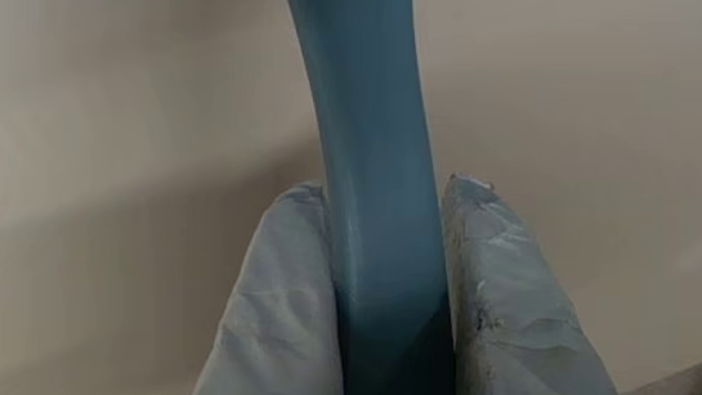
Question: Estimate the true distance between the spot at column 43, row 293 and the spot at column 76, row 191.
Answer: 37 mm.

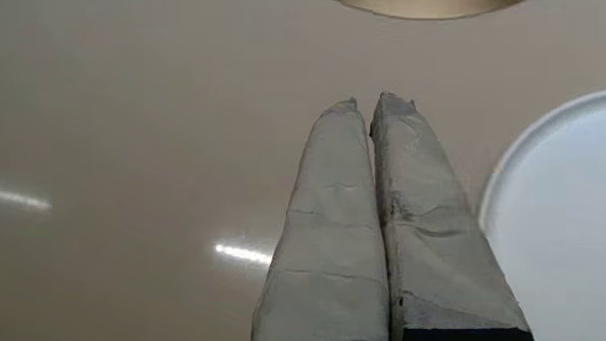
Question: Estimate the true distance between the spot at column 340, row 46 and the spot at column 103, row 61.
Answer: 207 mm.

